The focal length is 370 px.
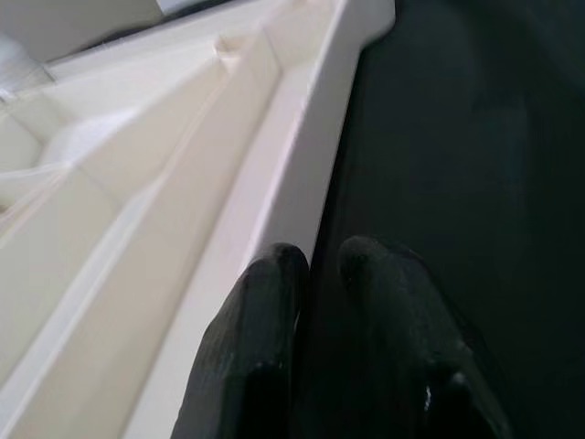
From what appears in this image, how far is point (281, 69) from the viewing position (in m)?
0.247

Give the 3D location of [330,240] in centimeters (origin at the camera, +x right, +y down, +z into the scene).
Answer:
(1.5, 1.0, 14.9)

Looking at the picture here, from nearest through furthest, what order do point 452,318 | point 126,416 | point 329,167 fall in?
point 452,318 < point 126,416 < point 329,167

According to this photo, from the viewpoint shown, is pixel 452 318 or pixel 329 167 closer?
pixel 452 318

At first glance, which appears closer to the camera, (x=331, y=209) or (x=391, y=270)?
(x=391, y=270)

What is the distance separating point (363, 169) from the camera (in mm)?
172

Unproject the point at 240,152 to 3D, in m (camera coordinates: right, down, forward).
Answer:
(-0.028, -0.035, 0.204)

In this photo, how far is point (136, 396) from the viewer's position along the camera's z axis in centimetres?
12.8

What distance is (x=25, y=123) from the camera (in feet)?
0.971

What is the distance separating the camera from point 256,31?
234 mm

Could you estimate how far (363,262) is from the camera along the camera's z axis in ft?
0.269

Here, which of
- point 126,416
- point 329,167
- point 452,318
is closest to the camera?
point 452,318

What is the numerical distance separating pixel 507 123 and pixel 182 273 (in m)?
0.153

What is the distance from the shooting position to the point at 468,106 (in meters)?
0.173

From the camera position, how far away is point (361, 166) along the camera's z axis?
17.5cm

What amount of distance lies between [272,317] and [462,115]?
0.149m

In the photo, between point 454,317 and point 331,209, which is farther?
point 331,209

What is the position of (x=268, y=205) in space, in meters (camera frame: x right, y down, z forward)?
(-0.007, -0.003, 0.113)

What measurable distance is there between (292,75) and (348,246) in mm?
182

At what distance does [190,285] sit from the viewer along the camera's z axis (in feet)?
0.513

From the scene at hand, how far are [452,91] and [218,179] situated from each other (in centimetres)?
12.4

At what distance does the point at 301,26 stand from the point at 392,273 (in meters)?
0.207

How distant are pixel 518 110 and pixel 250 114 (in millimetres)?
136
